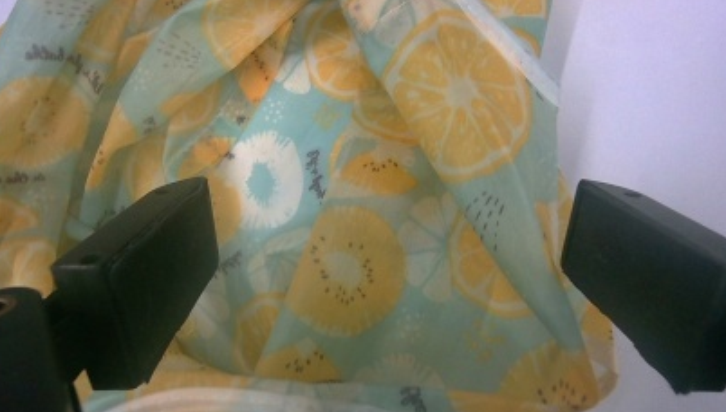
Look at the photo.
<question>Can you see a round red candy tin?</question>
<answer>no</answer>
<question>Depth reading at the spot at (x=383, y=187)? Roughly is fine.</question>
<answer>Maybe 15 cm.</answer>
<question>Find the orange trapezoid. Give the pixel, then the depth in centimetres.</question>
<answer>The camera can't see the orange trapezoid from here.</answer>
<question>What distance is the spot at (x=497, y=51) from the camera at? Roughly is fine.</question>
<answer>It's about 12 cm away.</answer>
